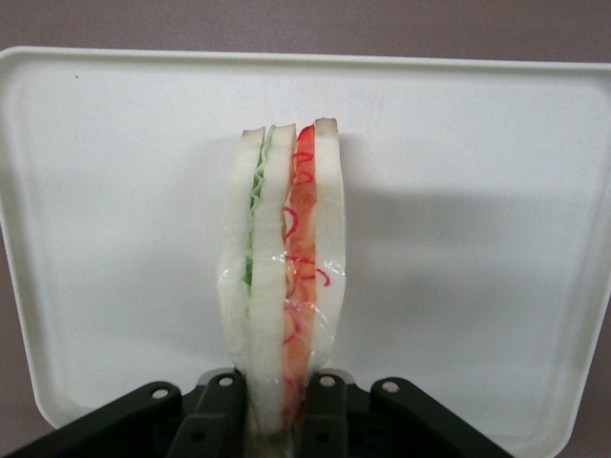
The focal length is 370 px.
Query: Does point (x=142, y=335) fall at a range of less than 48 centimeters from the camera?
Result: yes
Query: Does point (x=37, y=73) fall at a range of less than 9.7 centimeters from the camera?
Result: no
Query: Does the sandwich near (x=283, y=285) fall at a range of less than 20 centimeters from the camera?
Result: yes
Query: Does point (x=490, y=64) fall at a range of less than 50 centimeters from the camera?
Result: yes
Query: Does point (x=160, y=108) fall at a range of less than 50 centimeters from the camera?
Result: yes
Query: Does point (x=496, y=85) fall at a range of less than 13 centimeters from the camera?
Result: no
